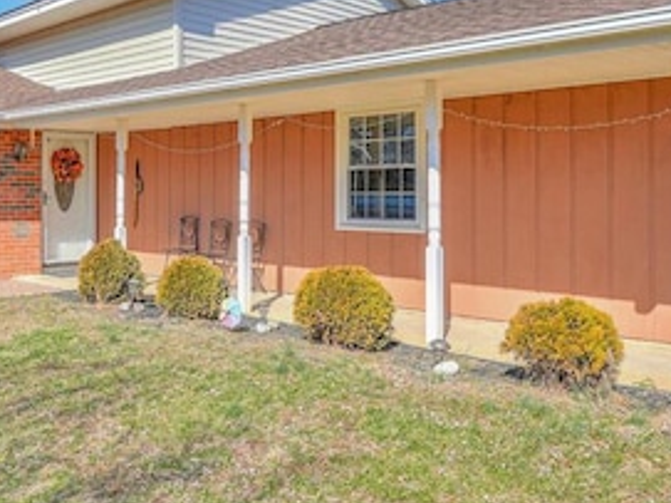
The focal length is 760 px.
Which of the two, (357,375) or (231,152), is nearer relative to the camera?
(357,375)

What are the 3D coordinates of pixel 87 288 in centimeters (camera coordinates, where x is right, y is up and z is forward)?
(-294, -44, 860)

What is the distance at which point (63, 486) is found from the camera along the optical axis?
142 inches

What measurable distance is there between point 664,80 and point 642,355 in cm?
233

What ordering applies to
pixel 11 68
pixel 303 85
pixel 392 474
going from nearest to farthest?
pixel 392 474, pixel 303 85, pixel 11 68

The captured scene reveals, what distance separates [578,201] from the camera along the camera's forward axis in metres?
7.46

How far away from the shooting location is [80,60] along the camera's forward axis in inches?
472

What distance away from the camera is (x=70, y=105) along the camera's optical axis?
9.08 metres

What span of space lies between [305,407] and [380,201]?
440 cm

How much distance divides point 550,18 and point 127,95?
4.83 m

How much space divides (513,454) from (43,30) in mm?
11526

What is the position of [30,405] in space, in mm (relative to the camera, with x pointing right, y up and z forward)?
(-2007, -1008, 4759)

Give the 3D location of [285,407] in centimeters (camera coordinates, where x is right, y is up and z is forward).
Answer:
(-35, -98, 488)

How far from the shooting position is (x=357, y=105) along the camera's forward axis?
8.56 m

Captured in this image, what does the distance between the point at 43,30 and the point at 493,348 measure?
9.93 metres

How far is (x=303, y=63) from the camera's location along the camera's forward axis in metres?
7.12

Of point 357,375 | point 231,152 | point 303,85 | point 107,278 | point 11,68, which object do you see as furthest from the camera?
point 11,68

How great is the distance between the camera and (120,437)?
4.27 metres

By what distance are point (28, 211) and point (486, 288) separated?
22.8 feet

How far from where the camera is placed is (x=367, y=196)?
904 cm

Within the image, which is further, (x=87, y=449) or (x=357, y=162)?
(x=357, y=162)

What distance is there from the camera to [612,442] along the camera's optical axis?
446 centimetres

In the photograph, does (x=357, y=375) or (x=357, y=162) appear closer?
(x=357, y=375)
